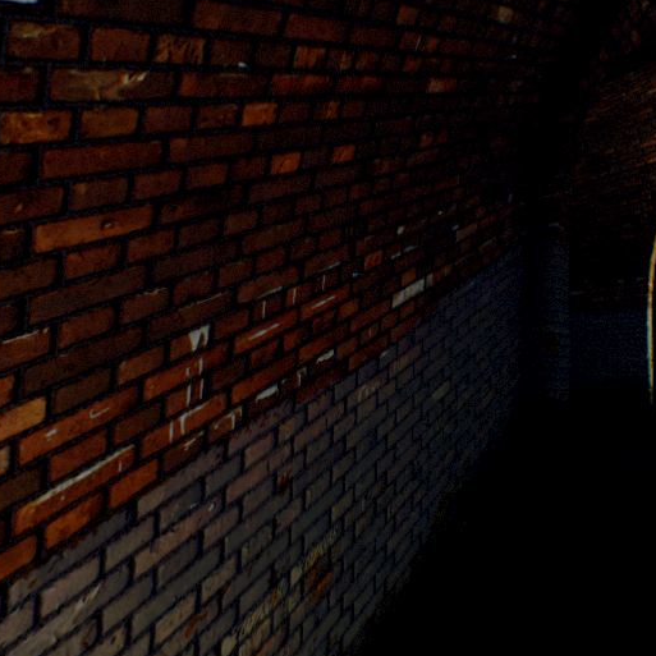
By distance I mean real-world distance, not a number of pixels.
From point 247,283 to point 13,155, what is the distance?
75 cm

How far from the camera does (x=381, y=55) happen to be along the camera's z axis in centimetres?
182

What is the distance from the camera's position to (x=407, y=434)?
2.24 meters

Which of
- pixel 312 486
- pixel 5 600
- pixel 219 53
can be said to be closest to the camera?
pixel 5 600

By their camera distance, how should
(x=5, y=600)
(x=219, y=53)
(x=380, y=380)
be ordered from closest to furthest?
(x=5, y=600), (x=219, y=53), (x=380, y=380)

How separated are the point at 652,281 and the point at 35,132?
8508 mm

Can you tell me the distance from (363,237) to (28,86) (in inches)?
53.2

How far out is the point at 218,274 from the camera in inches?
57.8

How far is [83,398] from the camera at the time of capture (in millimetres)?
1181

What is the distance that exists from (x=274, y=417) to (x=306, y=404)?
173 mm

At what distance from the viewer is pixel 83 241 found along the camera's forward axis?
1154 mm

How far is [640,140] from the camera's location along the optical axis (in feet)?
19.8

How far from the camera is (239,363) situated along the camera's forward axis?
1.54 meters

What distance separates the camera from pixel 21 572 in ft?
3.51

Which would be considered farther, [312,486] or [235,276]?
[312,486]

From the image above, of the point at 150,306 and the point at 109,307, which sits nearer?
the point at 109,307

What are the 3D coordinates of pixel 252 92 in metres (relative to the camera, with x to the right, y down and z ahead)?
(-0.25, -0.79, 1.43)

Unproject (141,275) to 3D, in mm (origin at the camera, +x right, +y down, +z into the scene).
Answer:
(-575, -159, 1281)

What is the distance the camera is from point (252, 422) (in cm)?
157

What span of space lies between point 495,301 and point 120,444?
2658 millimetres

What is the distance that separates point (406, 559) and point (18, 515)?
6.01 ft

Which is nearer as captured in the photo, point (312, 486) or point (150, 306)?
point (150, 306)

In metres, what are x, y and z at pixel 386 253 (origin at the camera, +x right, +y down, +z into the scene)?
(0.31, -0.38, 2.15)
